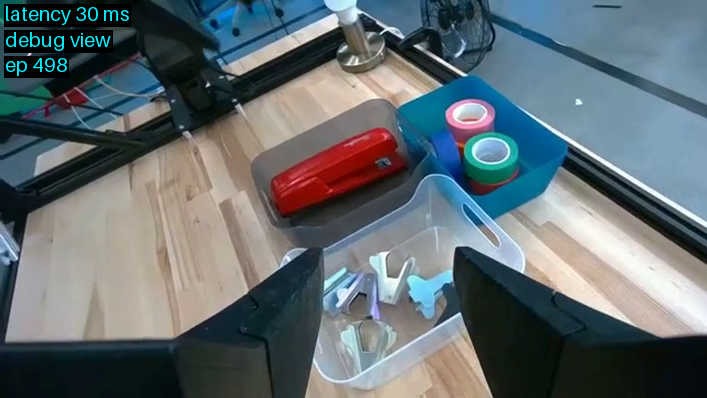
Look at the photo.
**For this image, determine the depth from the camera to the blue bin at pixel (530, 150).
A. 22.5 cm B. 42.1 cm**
B.

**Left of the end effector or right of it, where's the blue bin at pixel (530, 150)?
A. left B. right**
B.

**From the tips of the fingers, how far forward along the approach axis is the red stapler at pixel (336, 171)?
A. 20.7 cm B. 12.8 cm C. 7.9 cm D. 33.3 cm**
D.

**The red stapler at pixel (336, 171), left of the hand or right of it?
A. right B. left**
B.

